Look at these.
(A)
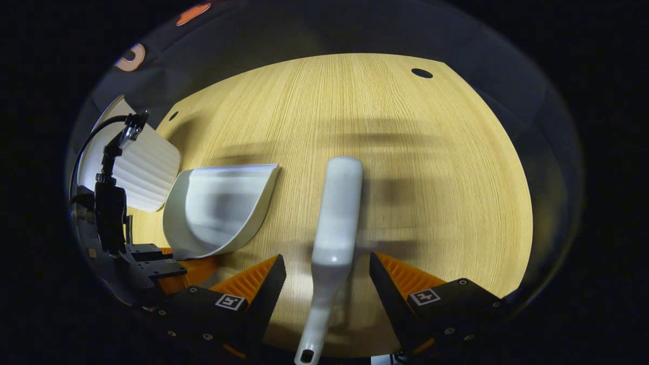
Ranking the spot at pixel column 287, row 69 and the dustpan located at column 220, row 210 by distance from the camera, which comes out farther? The spot at pixel column 287, row 69
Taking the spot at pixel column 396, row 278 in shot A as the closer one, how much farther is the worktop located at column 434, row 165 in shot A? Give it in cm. 10.1 cm
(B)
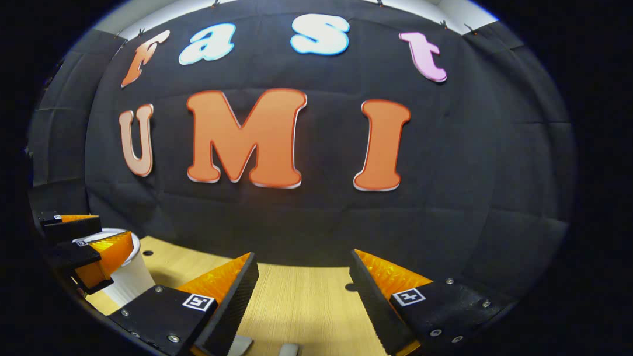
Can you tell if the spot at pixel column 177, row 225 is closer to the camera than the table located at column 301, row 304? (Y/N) N
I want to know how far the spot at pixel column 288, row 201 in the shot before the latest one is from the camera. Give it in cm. 20.8 cm
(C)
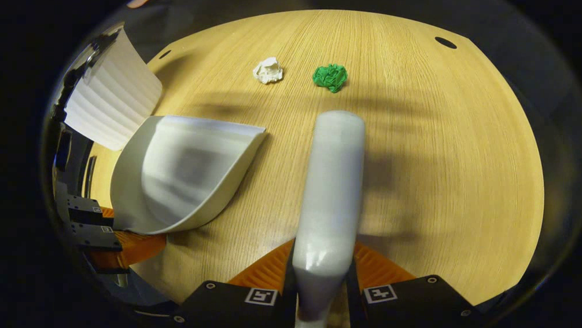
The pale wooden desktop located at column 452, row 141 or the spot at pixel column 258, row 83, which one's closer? The pale wooden desktop located at column 452, row 141
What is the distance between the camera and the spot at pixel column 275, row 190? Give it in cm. 16.8 cm
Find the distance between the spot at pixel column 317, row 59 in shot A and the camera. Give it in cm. 37.1 cm
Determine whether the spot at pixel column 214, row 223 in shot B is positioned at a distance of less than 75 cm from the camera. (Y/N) Y
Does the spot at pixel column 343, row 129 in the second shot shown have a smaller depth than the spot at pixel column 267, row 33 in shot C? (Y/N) N
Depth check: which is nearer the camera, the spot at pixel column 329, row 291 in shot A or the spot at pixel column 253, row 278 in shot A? The spot at pixel column 253, row 278 in shot A
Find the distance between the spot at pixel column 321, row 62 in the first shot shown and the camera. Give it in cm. 35.8 cm
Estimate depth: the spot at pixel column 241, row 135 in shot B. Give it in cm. 40.1 cm
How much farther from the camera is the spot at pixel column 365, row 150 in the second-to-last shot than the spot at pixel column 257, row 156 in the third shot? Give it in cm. 24.2 cm
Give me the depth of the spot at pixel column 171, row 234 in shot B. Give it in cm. 46.1 cm
